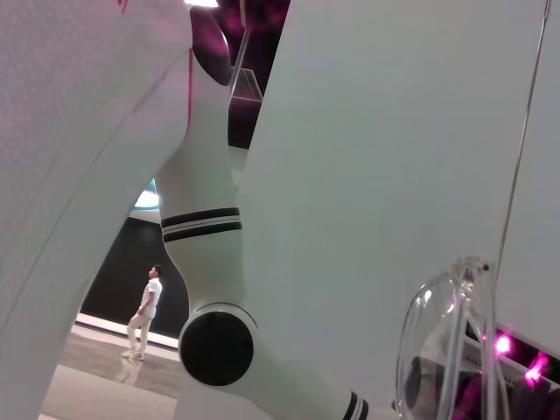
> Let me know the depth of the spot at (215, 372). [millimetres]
418
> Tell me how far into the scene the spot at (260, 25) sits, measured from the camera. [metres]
3.921
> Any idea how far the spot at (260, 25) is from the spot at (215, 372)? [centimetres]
381.1
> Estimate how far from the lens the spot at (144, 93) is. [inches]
12.0
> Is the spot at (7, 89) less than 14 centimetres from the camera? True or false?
False.
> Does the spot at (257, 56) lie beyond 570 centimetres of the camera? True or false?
False.
